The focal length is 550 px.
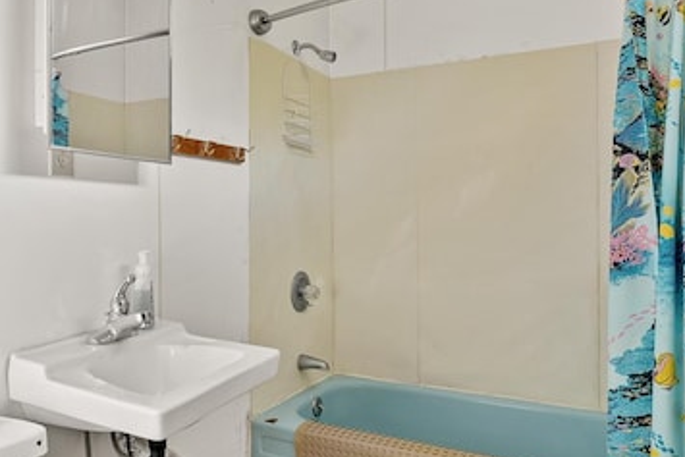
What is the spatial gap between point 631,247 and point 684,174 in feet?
0.73

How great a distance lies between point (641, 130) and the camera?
5.33 feet

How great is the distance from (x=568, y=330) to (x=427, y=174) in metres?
0.86

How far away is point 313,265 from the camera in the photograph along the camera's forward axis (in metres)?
2.57

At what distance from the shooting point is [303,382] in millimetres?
2448

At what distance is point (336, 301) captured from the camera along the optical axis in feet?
9.00

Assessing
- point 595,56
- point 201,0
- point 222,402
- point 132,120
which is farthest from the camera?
point 595,56

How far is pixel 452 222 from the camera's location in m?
2.55

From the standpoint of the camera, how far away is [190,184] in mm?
1744

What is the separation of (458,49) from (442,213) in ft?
2.36

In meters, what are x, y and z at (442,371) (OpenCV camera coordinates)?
(0.43, 0.64, 2.57)

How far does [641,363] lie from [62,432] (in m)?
1.53

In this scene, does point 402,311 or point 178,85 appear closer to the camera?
point 178,85

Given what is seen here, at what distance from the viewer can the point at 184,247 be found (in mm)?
1718

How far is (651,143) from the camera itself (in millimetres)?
1636

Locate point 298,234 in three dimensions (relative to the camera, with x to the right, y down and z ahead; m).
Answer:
(-0.21, 0.03, 2.43)

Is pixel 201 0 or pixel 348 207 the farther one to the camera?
pixel 348 207

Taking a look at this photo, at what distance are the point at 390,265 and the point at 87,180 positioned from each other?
5.17ft

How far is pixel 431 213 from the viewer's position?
8.46 feet

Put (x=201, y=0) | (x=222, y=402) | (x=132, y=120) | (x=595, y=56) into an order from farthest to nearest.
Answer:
(x=595, y=56), (x=201, y=0), (x=132, y=120), (x=222, y=402)

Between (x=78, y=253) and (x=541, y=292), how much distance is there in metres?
1.85

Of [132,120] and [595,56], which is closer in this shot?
[132,120]

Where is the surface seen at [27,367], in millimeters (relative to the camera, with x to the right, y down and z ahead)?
(-694, 307, 1133)
